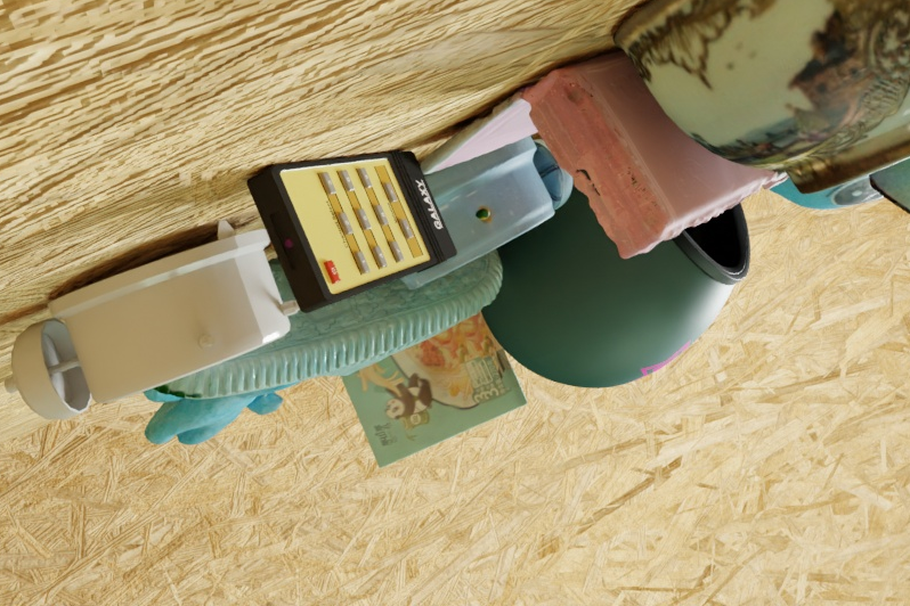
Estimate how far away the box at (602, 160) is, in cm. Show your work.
Edges: (422, 162), (779, 180)
Physical size ~ 19.1 cm
Apparent size = sqrt((779 - 422)**2 + (180 - 162)**2) = 357 px
Focal length ~ 1050 px
Depth = focal length * physical size / apparent size = 1050 * 19.1 / 357 = 56.2 cm
